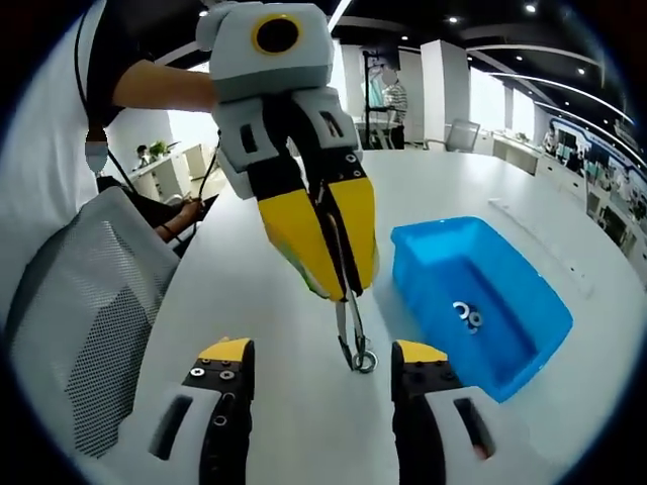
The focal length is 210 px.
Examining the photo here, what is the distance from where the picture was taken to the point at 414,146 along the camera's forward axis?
3698 mm

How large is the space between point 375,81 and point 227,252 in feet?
6.290

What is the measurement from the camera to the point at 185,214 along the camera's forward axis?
0.693 metres

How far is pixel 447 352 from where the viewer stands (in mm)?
119

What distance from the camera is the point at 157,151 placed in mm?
2414

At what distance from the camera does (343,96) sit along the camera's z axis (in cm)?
332.4

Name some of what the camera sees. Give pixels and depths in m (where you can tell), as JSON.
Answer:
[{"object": "grey mesh chair", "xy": [92, 304]}, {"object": "small steel washer", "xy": [369, 360], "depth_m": 0.143}]

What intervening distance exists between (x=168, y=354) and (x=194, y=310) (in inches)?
2.29

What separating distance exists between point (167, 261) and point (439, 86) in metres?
4.516

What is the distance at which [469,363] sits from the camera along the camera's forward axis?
93 millimetres

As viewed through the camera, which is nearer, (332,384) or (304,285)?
(332,384)

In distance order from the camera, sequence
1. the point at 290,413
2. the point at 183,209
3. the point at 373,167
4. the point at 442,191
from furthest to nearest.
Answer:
1. the point at 183,209
2. the point at 373,167
3. the point at 442,191
4. the point at 290,413

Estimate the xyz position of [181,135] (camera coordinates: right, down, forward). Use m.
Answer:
(-2.851, -2.220, 3.123)

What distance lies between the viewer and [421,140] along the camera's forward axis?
377.0cm

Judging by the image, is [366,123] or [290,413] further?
[366,123]

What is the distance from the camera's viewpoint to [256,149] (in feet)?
0.309

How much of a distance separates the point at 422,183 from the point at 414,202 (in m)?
0.110

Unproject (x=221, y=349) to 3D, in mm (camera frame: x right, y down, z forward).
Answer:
(-52, 51, 90)
